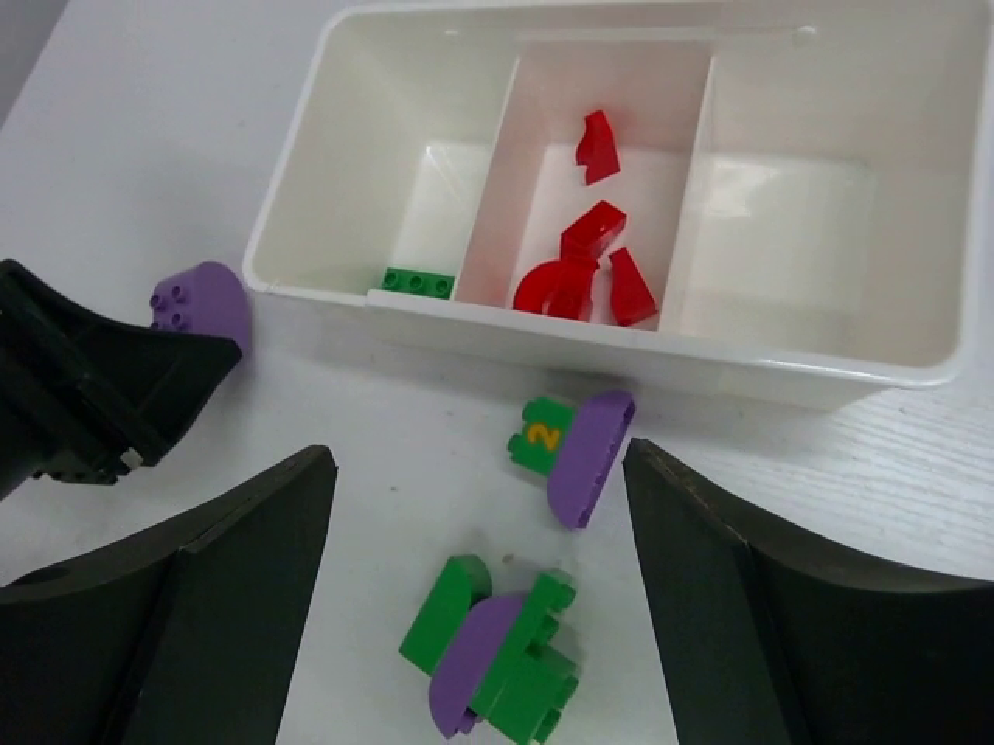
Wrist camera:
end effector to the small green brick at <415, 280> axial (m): 0.168
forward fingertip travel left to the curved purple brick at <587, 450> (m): 0.063
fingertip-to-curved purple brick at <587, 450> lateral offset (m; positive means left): -0.043
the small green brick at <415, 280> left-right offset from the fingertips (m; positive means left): 0.039
